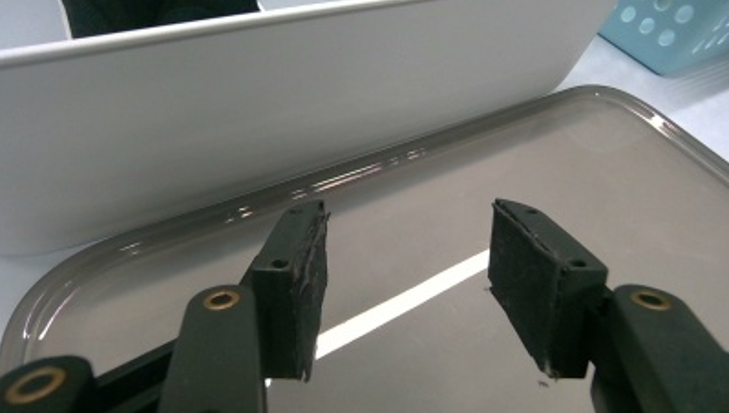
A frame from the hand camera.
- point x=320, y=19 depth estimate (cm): 11
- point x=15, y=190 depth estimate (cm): 11
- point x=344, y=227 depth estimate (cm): 16
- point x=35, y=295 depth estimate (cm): 13
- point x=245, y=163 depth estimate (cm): 15
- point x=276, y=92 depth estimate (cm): 13
